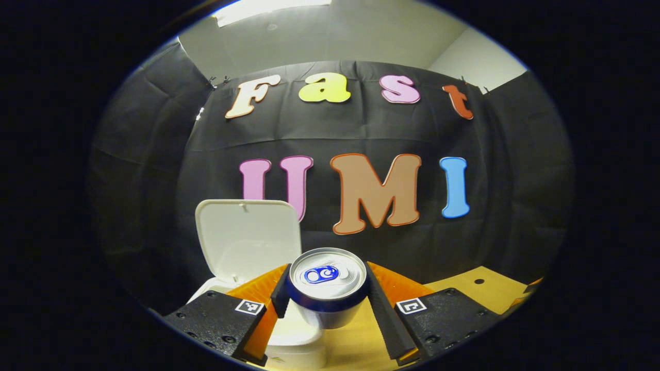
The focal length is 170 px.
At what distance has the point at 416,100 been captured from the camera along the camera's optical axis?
545mm

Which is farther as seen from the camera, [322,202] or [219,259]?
[322,202]

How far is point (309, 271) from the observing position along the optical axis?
11.1cm

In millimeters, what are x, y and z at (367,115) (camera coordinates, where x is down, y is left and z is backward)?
(-317, -148, -568)

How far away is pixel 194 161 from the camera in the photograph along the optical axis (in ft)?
1.973

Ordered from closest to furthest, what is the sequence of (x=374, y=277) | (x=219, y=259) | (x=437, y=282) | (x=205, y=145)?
(x=374, y=277)
(x=219, y=259)
(x=437, y=282)
(x=205, y=145)

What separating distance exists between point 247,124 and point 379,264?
33.46 inches

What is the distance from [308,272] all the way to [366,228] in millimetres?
456

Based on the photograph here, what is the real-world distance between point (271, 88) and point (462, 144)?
0.946 metres

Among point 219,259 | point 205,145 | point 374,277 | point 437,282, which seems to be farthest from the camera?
point 205,145

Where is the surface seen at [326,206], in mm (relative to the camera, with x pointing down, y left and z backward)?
(73, 11, -543)

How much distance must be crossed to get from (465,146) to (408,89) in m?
0.389

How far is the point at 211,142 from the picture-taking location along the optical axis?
61.1 centimetres

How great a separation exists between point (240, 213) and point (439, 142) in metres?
0.691

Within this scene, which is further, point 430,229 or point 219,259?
point 430,229

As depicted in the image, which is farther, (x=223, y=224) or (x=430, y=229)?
(x=430, y=229)

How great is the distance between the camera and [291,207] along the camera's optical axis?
0.814ft

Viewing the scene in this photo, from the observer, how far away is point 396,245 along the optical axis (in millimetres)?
525

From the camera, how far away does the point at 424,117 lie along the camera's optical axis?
0.534m

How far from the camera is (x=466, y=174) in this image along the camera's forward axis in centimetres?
49.9

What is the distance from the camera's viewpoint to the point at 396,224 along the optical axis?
530 millimetres

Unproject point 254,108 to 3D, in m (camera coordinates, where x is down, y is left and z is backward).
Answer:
(-0.414, 0.350, -0.620)

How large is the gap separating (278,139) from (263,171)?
0.150 m
